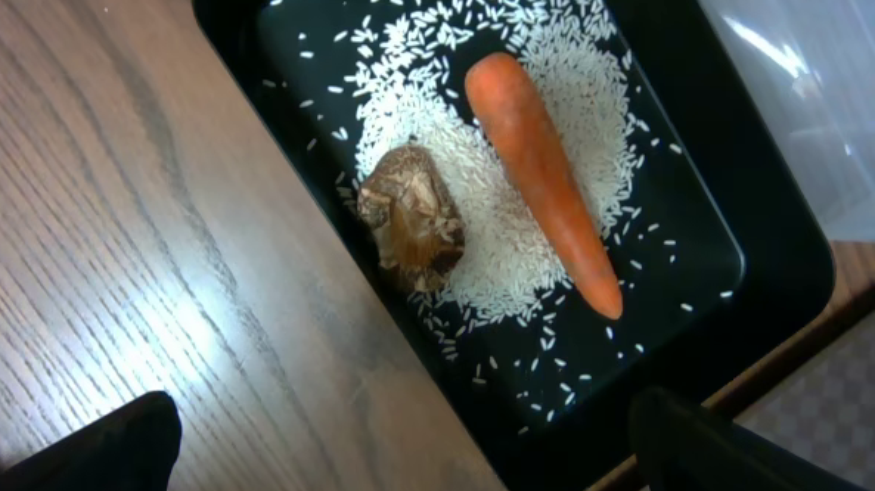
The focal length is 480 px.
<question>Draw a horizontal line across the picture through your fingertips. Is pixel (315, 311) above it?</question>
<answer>Yes.</answer>
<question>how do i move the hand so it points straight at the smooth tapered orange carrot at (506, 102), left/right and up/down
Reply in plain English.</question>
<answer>The offset is 4.4 centimeters right and 3.6 centimeters up.</answer>
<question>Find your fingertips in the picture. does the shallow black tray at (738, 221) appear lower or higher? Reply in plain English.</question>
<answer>In the picture, the shallow black tray at (738, 221) appears higher than the fingertips.</answer>
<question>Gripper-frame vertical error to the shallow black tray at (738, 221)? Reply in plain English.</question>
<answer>The up/down offset of the shallow black tray at (738, 221) from the tool axis, in the gripper frame, is 2.7 centimeters down.</answer>
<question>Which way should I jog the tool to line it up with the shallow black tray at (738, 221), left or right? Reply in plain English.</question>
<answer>Easy: right.</answer>
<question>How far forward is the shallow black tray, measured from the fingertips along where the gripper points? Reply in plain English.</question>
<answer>Around 16.0 centimeters forward.</answer>
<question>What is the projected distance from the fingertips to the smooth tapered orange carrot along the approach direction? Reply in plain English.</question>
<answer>The smooth tapered orange carrot: 14.5 centimeters.</answer>
